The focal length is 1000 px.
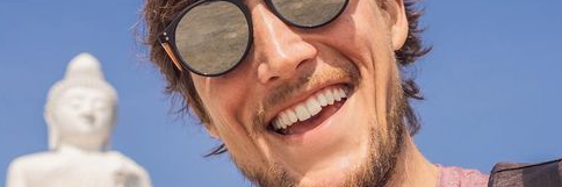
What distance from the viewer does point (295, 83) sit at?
5.69 feet

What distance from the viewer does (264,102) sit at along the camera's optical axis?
1.76 meters

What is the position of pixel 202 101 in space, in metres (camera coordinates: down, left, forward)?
(0.02, 0.16, 2.03)

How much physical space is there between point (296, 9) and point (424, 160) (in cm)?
38

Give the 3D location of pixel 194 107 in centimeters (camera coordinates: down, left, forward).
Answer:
(3, 19, 220)

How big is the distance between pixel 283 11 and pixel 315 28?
6 centimetres

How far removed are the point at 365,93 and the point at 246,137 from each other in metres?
0.23

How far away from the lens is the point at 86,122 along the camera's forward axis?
17.3m

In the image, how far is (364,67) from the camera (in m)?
1.77

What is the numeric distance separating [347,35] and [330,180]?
0.83ft

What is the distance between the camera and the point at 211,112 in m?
1.87

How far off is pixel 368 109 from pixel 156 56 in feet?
1.97

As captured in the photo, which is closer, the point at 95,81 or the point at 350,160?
the point at 350,160

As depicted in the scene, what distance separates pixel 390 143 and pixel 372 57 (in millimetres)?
157

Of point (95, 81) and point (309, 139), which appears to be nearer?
point (309, 139)

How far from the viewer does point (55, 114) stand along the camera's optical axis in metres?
17.7

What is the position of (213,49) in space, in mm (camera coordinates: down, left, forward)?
(-78, 120, 1761)

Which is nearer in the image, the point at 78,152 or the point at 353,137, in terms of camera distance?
the point at 353,137

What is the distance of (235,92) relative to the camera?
1.79 m

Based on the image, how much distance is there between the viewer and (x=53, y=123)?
1783 cm

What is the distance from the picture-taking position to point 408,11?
7.98 feet
